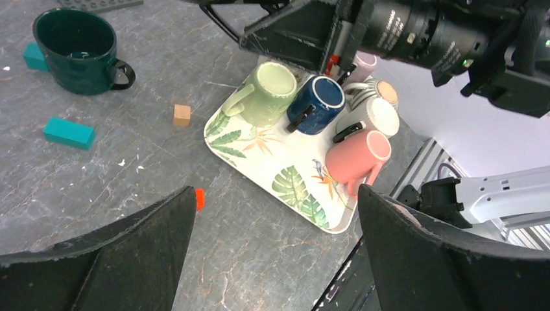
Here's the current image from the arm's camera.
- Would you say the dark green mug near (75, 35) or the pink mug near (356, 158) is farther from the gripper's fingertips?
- the dark green mug
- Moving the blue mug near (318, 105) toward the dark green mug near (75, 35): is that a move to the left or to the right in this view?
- left
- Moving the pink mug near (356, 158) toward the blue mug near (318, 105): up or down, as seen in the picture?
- up
